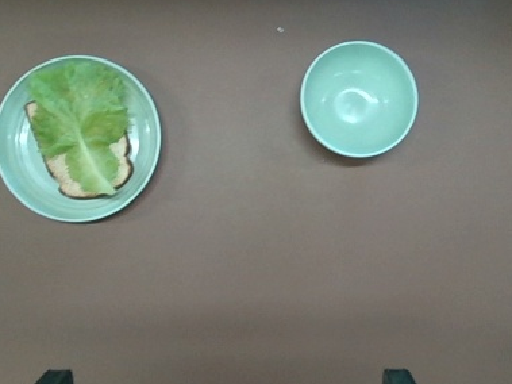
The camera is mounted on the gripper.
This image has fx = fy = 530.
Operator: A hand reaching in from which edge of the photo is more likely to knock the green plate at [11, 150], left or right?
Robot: left
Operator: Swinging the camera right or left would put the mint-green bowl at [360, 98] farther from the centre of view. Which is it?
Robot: left
